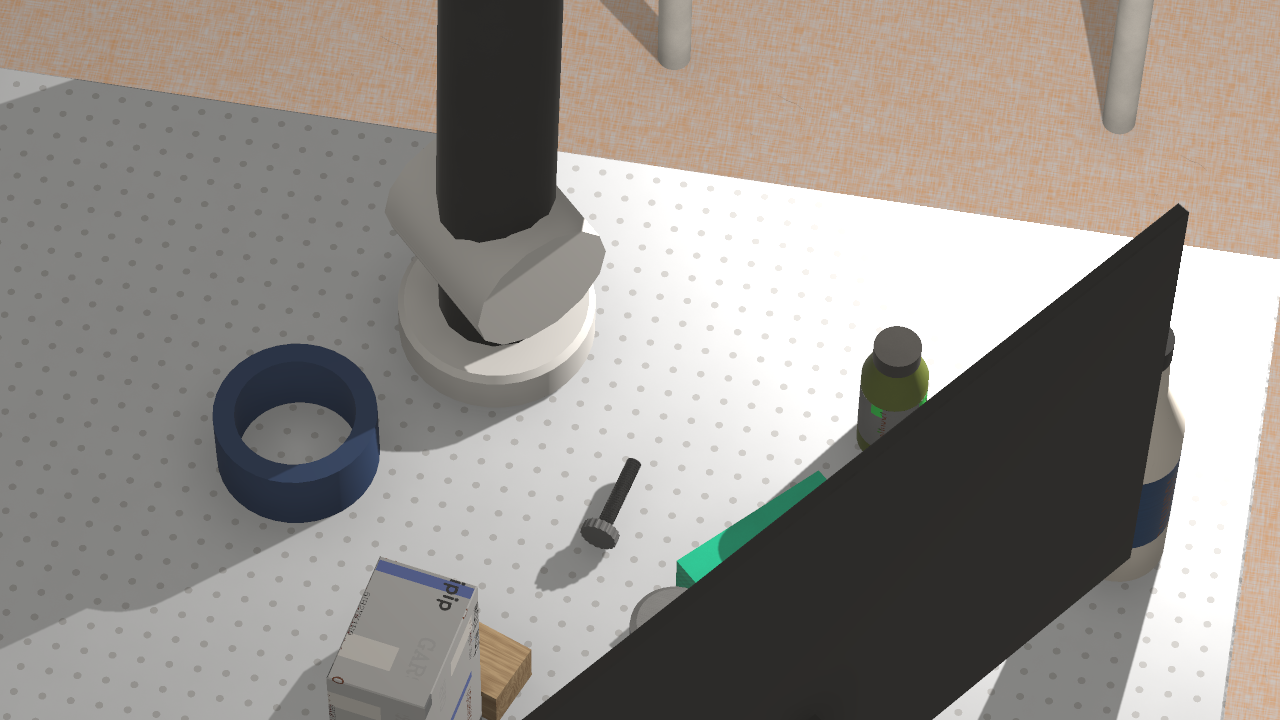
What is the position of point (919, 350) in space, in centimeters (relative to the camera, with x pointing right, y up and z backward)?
(17.2, 0.6, -325.2)

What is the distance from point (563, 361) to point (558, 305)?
5.0cm

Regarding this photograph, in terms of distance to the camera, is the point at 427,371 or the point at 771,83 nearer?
the point at 427,371

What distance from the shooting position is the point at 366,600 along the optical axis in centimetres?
306.4

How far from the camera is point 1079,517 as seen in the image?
3.012 m

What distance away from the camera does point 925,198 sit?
4.405 m

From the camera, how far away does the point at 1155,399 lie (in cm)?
297.3

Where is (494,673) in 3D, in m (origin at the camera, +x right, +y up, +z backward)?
(-0.088, -0.190, -3.208)

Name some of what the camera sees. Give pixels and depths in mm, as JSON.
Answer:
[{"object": "bolt", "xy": [603, 525], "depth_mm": 3276}]

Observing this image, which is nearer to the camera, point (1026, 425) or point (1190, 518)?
point (1026, 425)

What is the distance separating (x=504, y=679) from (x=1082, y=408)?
1.566 ft

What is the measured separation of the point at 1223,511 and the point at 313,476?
22.45 inches

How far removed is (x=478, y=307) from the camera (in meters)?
3.244

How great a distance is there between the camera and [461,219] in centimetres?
322.8

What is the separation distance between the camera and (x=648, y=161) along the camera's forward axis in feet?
14.512

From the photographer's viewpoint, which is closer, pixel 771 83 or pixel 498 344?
pixel 498 344

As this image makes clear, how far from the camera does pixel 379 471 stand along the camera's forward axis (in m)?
3.323

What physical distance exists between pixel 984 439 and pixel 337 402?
2.076 ft
